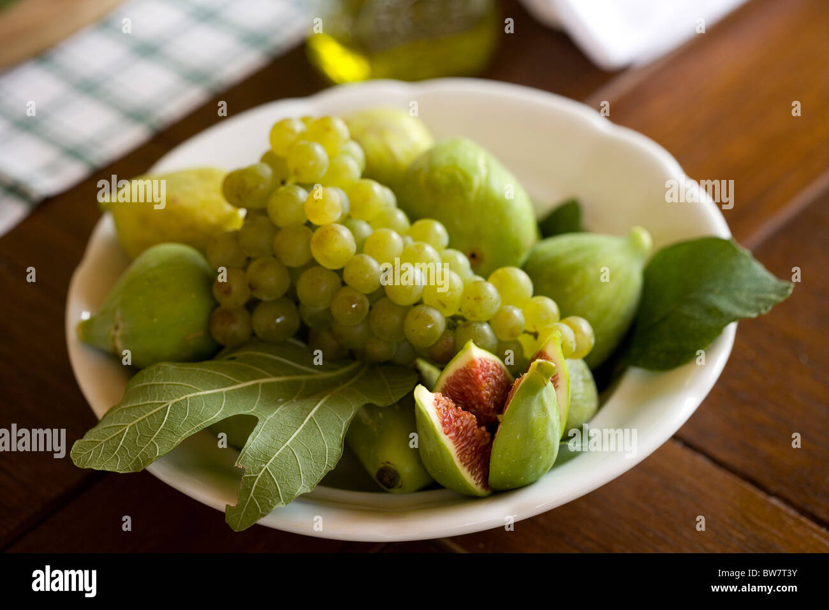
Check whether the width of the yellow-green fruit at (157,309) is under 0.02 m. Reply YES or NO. NO
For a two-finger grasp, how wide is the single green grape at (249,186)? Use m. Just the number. 0.018
